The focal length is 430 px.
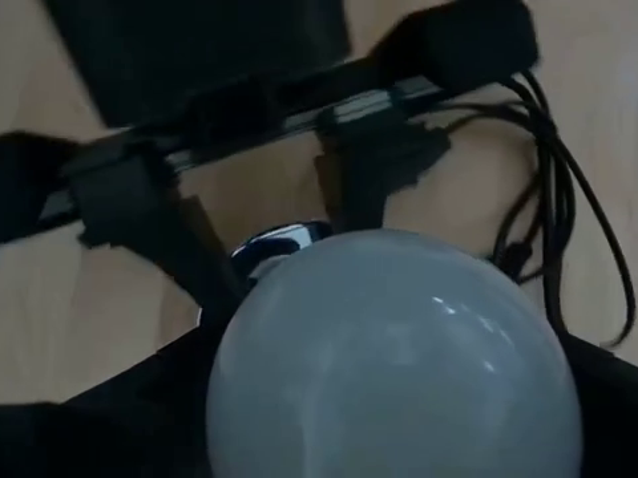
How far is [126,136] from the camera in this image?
0.112 m

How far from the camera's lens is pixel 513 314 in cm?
6.8

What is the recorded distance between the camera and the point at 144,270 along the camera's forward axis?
212 millimetres

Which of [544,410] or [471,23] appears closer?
[544,410]

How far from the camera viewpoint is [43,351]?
0.203 m

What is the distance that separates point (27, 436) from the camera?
3.6cm

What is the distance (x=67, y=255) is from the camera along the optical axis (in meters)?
0.209

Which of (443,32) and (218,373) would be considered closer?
(218,373)

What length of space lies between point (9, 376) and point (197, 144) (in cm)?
16.2

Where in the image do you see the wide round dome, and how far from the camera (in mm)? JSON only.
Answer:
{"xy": [297, 398], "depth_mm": 63}

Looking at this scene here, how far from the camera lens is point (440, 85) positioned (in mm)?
120

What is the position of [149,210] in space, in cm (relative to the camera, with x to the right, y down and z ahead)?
(-4.3, -0.7, 10.9)

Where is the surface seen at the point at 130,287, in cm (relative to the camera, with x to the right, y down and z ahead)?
(-9.1, 2.4, 21.0)

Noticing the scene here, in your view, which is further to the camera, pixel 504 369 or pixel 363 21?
pixel 363 21

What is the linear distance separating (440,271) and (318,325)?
21 millimetres

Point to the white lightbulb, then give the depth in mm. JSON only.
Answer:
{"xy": [392, 356], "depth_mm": 62}

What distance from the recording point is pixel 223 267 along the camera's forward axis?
12.4 cm

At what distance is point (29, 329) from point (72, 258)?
0.038m

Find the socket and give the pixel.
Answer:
(277, 247)
